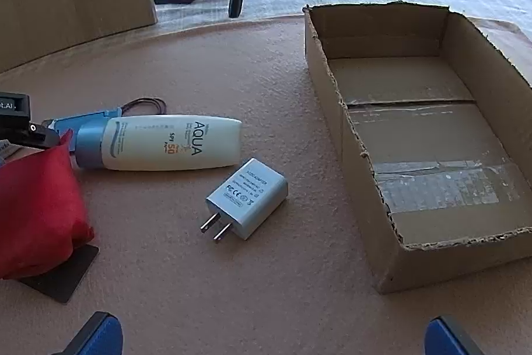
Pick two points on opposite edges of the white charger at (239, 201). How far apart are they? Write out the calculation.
Physical size ≈ 3.8 cm
Opposite edges: (221, 184), (262, 222)
Apparent size = √((262 - 221)² + (222 - 184)²) = 56 px
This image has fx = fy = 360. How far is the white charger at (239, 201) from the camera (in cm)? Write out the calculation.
Distance from the camera = focal length · physical size / apparent size = 360 · 3.8 / 56 = 24.4 cm
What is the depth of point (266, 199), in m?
0.239
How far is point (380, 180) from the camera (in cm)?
26.0
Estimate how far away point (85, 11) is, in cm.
40.4
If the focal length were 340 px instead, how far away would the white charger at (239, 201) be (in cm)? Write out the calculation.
Distance from the camera = focal length · physical size / apparent size = 340 · 3.8 / 56 = 23.1 cm
